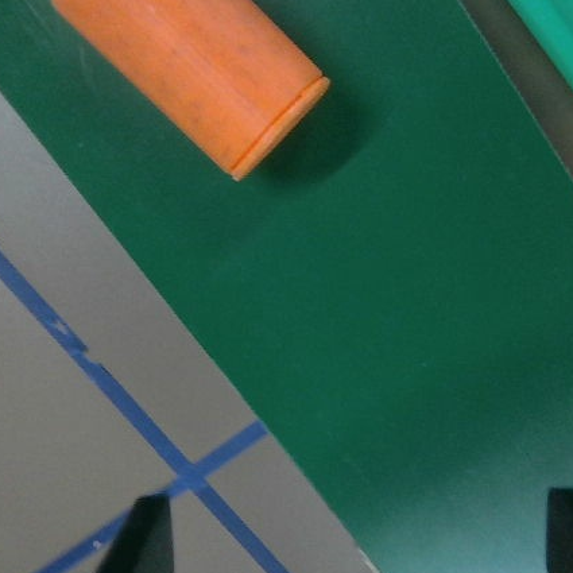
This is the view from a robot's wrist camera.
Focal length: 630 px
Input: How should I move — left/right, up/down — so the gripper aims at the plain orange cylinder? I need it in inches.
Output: Left by 2 inches / up by 5 inches
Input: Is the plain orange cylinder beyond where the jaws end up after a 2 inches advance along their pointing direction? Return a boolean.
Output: False
